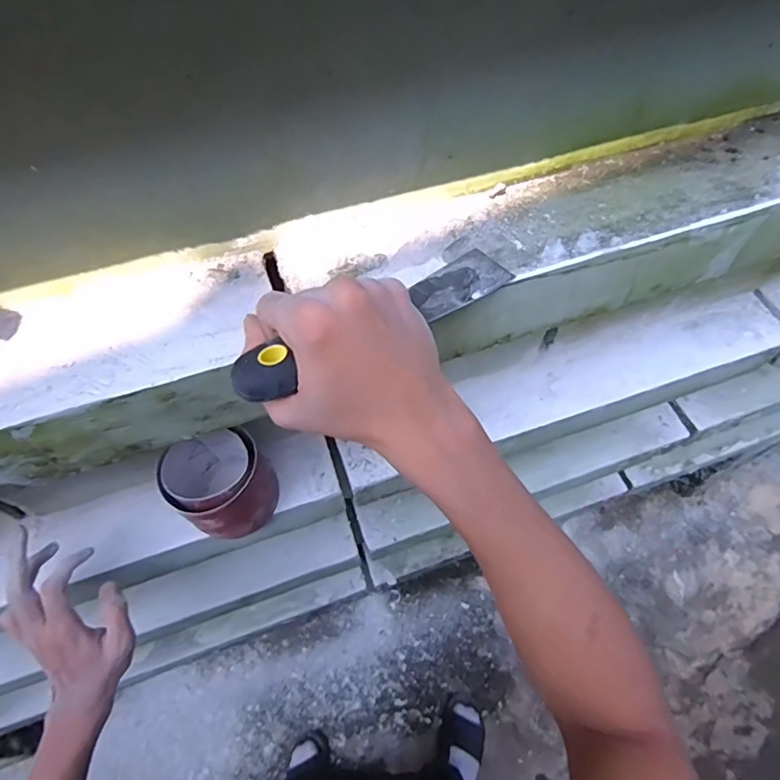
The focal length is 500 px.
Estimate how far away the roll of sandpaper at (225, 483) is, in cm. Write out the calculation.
Opposite edges: (157, 483), (279, 483)
True size ≈ 12.4 cm
Apparent size = 279 − 157 = 122 px
Distance from the camera = focal length × true size ÷ apparent size = 500 × 12.4 ÷ 122 = 50.8 cm
